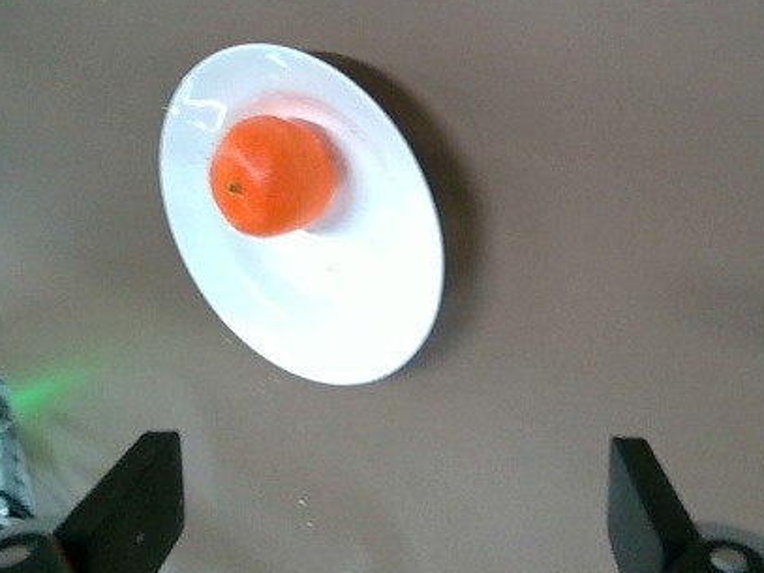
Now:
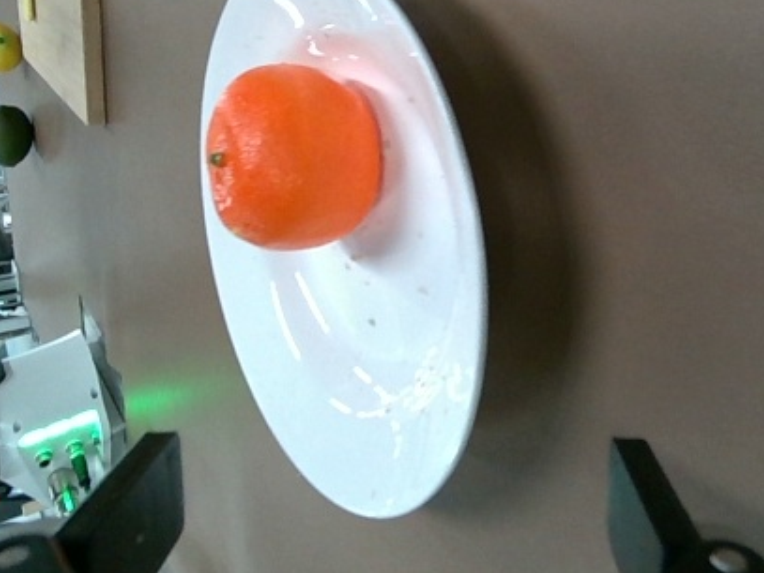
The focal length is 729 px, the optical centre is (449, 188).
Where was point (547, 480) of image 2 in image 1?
[468, 329]
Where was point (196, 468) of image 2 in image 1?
[132, 426]
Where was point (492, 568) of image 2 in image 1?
[437, 391]
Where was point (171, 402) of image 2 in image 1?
[89, 382]
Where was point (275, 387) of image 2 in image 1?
[258, 329]
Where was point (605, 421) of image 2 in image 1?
[500, 289]
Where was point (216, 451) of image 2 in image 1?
[159, 404]
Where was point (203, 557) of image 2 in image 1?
hidden
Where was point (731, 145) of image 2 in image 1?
[550, 146]
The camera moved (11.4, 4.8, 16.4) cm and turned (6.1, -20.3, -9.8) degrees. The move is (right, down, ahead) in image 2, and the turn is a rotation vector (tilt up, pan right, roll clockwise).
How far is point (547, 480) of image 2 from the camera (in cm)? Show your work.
Same point in image 1: (468, 329)
Lens distortion: small
Corrected for the turn = (468, 329) rotated by (-6.1, 20.3, 9.8) degrees = (709, 450)
Disparity in x = 709 - 547 = 162 px
Pixels from centre = 709 - 449 = 260 px
Depth = (focal length * move right - pixels from centre * move ahead) / disparity = (729 * 11.4 - 260 * 16.4) / 162 = (8310.6 - 4264) / 162 = 4046.6 / 162 = 25.0 cm
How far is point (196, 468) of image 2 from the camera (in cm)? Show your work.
Same point in image 1: (132, 426)
Lens distortion: small
Corrected for the turn = (132, 426) rotated by (-6.1, 20.3, 9.8) degrees = (362, 455)
Disparity in x = 362 - 196 = 166 px
Pixels from centre = 362 - 449 = -87 px
Depth = (focal length * move right - pixels from centre * move ahead) / disparity = (729 * 11.4 - (-87) * 16.4) / 166 = (8310.6 - (-1426.8)) / 166 = 9737.4 / 166 = 58.7 cm
